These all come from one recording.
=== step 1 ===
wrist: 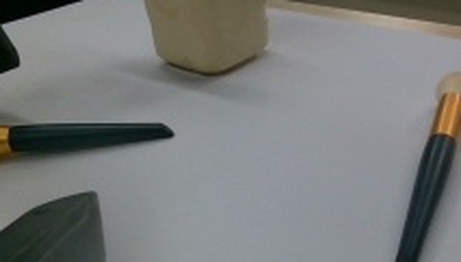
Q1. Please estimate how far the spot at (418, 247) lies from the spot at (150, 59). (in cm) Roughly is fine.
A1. 32 centimeters

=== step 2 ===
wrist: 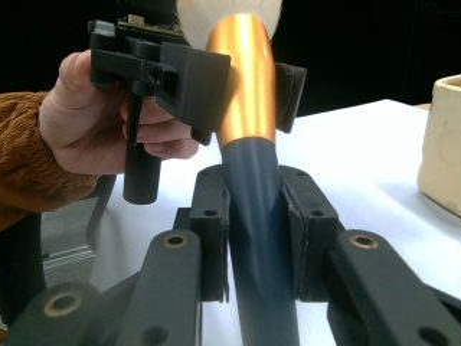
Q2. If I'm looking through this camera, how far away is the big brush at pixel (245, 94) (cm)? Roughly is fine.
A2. 9 centimeters

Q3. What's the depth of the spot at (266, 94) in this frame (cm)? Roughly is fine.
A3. 9 centimeters

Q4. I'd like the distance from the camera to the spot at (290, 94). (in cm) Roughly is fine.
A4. 10 centimeters

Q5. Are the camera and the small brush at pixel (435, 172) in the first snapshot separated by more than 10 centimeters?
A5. Yes

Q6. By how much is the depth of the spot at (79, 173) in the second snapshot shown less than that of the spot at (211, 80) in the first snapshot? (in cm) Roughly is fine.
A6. 15 centimeters

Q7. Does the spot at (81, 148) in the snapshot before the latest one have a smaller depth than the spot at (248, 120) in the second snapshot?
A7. No

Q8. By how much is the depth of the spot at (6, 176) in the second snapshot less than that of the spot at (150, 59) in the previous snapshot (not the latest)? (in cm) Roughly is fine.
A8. 23 centimeters

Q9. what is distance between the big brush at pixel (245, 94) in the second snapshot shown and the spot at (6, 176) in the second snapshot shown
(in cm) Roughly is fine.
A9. 22 centimeters

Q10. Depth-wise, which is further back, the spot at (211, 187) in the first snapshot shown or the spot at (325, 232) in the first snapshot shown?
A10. The spot at (211, 187) in the first snapshot shown

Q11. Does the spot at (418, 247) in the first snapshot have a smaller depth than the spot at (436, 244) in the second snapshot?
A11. Yes

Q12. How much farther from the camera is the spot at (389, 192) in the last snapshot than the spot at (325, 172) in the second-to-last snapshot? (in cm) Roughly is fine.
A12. 6 centimeters

